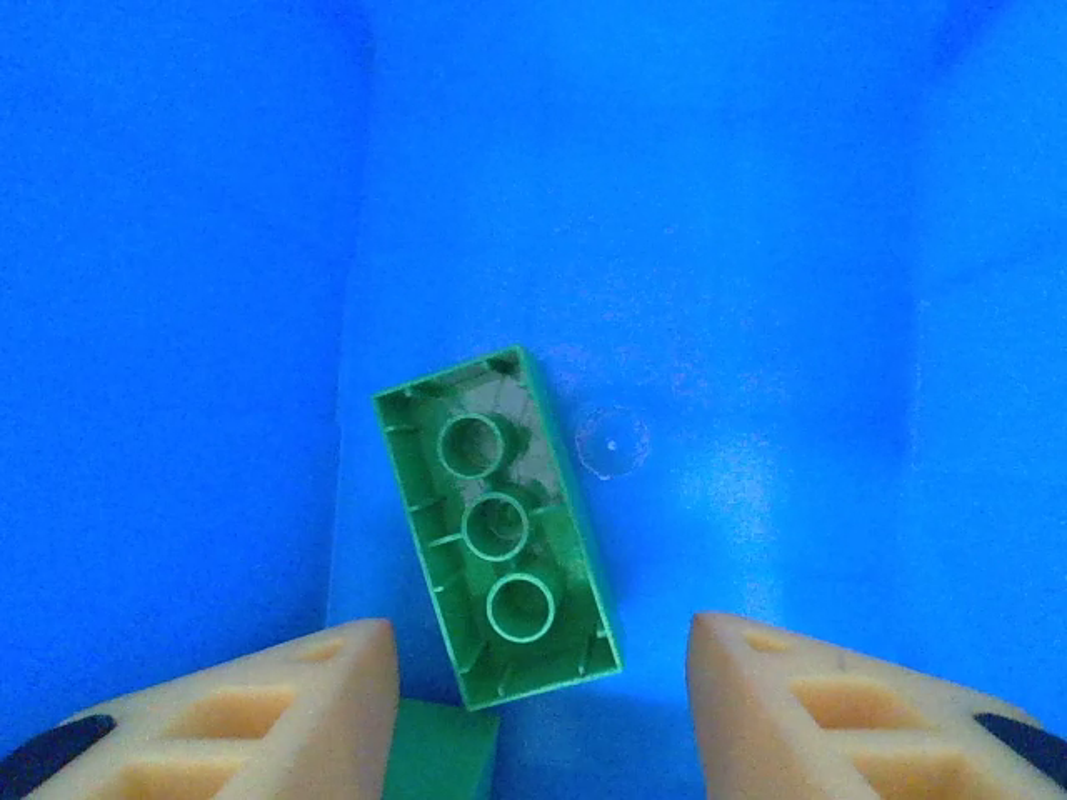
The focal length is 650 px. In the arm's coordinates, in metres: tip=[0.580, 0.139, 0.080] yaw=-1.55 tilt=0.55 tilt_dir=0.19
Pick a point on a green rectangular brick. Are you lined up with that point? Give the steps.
Green rectangular brick: at (505, 549)
Spot straight below the gripper: (562, 594)
Error right in the picture ≈ -0.011 m
Error up in the picture ≈ 0.010 m
Picture right, in the arm's axes = (cos(yaw), sin(yaw)) = (cos(-1.55), sin(-1.55)) = (0.021, -1.000)
Picture up, in the arm's axes = (-sin(yaw), cos(yaw)) = (1.000, 0.021)
Move = error right × picture right + error up × picture up = -0.011 × (0.021, -1.000) + 0.010 × (1.000, 0.021) = (0.010, 0.011) m
Target = tip + move = (0.580, 0.139) + (0.010, 0.011) = (0.590, 0.150) m
Distance to move = √(0.010² + 0.011²) = 0.015 m
Lined up (within 0.02 m)? 0.015 < 0.02, so yes
